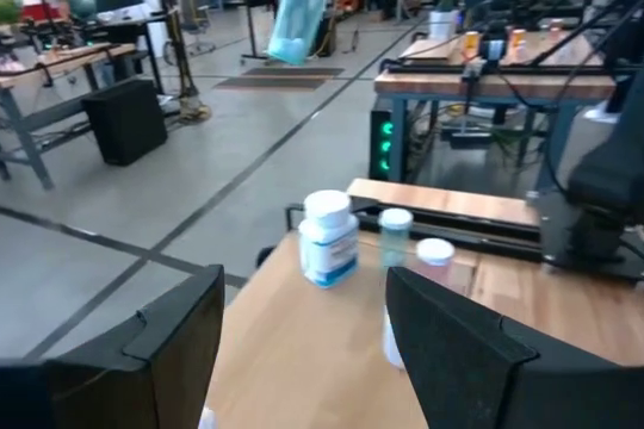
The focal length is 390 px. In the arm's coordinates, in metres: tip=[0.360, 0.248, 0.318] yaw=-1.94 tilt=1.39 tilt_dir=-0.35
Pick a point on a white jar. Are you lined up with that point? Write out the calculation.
White jar: at (329, 224)
Going straight down, the gripper lands: below the image
Gap right in the image ≈ 0.022 m
Gap up in the image ≈ 0.211 m
Image right, in the arm's axes = (cos(yaw), sin(yaw)) = (cos(-1.94), sin(-1.94)) = (-0.361, -0.933)
Image up, in the arm's axes = (-sin(yaw), cos(yaw)) = (0.933, -0.361)
Move = gap right × image right + gap up × image up = 0.022 × (-0.361, -0.933) + 0.211 × (0.933, -0.361) = (0.189, -0.097) m
New position = tip + move = (0.360, 0.248) + (0.189, -0.097) = (0.549, 0.151) m
Distance to move = √(0.189² + (-0.097)²) = 0.212 m
Lined up (within 0.02 m)? 0.212 ≥ 0.02, so no
